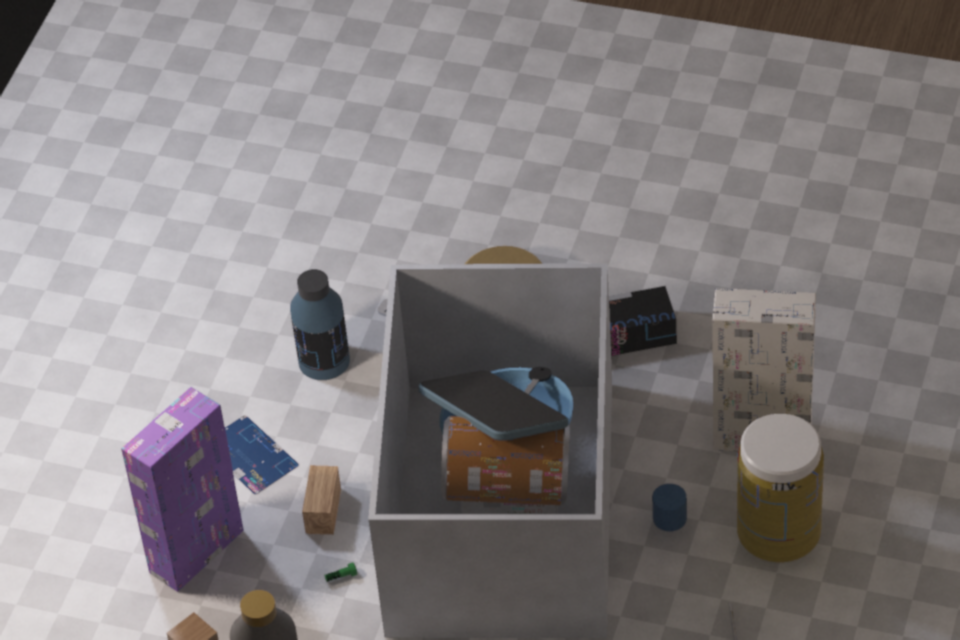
What's the z-distance of the bottle at (319, 327) from the camera?
Somewhere near 2.91 metres.
Distance of the phone at (493, 405) from the lens?
The phone at (493, 405) sits about 2.70 metres away.
Guess how far the block at (321, 500) is from the lens.
Around 2.82 metres.
